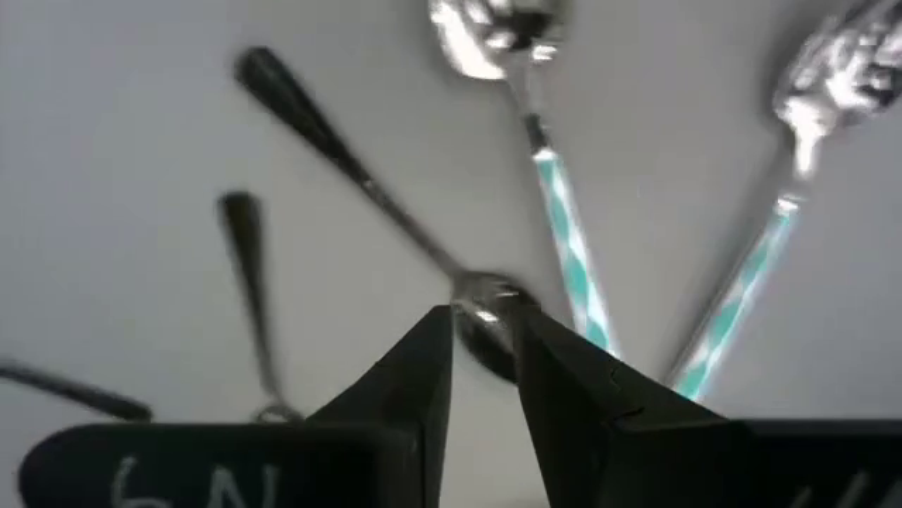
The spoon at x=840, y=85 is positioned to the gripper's right.
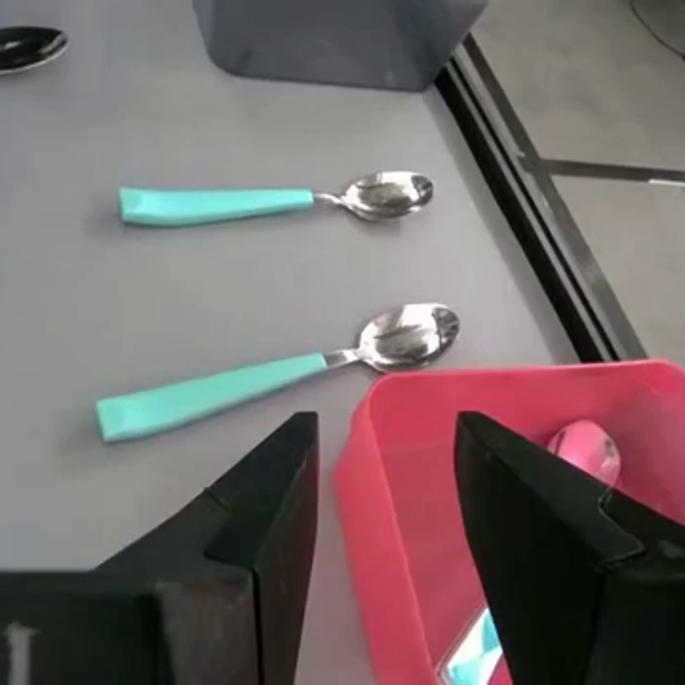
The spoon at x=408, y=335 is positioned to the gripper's right.
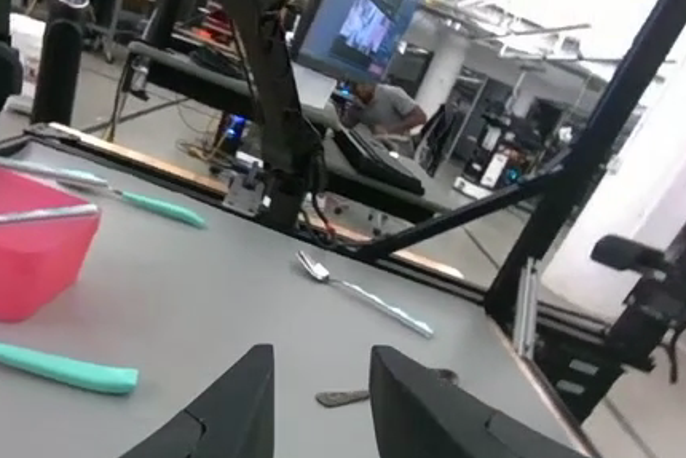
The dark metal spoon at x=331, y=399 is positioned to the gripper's right.
